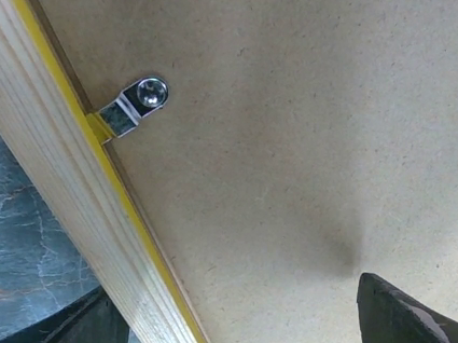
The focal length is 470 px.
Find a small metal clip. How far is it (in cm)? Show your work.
Location: (141, 99)
Edge pixels: (108, 125), (164, 81)
Size in pixels = √((164 - 108)² + (125 - 81)²) = 71 px
Real size ≈ 1.7 cm
Distance = focal length × real size / size in pixels = 470 × 1.7 / 71 = 11.3 cm
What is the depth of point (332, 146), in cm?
12.4
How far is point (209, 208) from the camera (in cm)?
12.9
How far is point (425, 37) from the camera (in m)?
0.111
